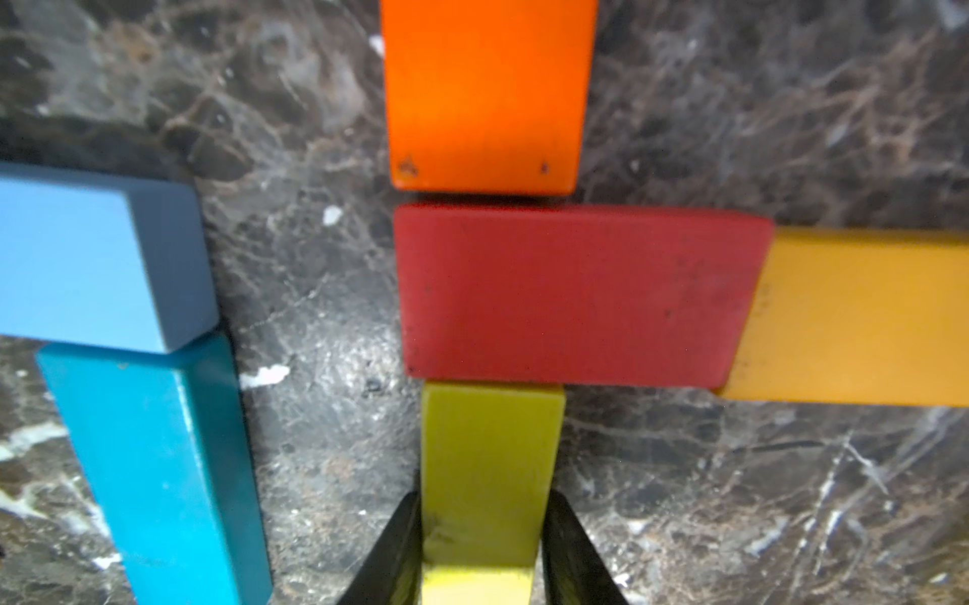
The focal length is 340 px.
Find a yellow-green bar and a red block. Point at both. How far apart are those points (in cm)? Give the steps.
Yellow-green bar: at (490, 450), depth: about 7.2 cm
Red block: at (577, 295), depth: about 6.0 cm
Difference across the image: about 3.4 cm
Depth difference = 7.2 - 6.0 = 1.2 cm
Total distance = sqrt(difference across the image^2 + depth difference^2) = sqrt(3.4^2 + 1.2^2) = 3.6 cm
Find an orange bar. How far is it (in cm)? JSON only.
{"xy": [484, 95], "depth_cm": 4.9}
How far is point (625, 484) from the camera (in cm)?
9.3
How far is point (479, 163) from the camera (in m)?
0.053
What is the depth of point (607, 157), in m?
0.064
